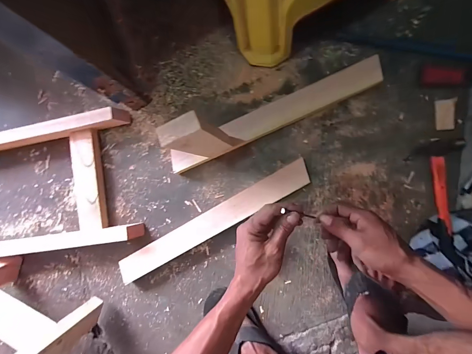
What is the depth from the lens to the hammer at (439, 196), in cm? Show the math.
Edges: (463, 139), (450, 242)
True span across the line of sight ≈ 19.9 cm
Span in the image = √((463 - 450)² + (242 - 139)²) = 104 px
Focal length ≈ 270 px
Depth = focal length · true span / span in the image = 270 · 19.9 / 104 = 51.7 cm
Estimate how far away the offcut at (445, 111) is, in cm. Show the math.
Edges: (445, 99), (445, 130)
True span across the line of sight ≈ 6.1 cm
Span in the image = 130 - 99 = 31 px
Depth = focal length · true span / span in the image = 270 · 6.1 / 31 = 53.1 cm
